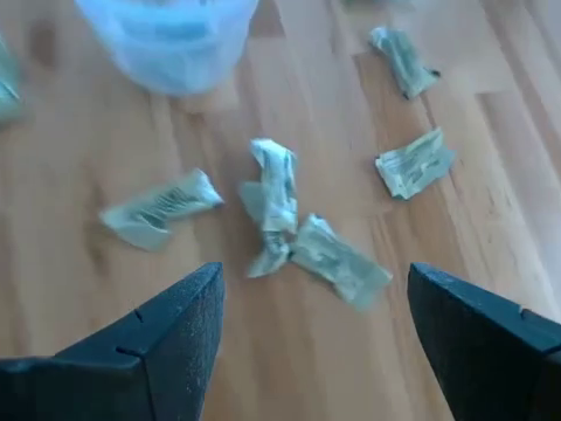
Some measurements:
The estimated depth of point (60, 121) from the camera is 22 centimeters.
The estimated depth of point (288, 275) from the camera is 22 centimeters.
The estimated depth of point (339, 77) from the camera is 26 centimeters.
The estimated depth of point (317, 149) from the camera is 25 centimeters.
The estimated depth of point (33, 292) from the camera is 19 centimeters.
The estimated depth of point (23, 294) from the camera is 19 centimeters.
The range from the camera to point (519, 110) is 29 centimeters.
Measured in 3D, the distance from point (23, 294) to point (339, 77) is 23 centimeters.
